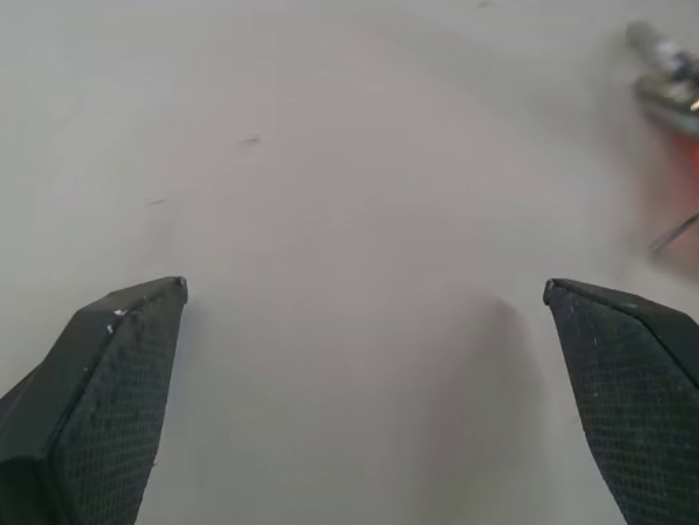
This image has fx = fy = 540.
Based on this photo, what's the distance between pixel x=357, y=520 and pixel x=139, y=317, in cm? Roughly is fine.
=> ~5 centimetres
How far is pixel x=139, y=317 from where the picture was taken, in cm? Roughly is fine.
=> ~8 centimetres
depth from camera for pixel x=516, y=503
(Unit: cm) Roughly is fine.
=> ~10 centimetres
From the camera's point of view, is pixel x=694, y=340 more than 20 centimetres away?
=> No
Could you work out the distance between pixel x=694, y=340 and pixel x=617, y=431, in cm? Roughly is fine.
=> ~2 centimetres
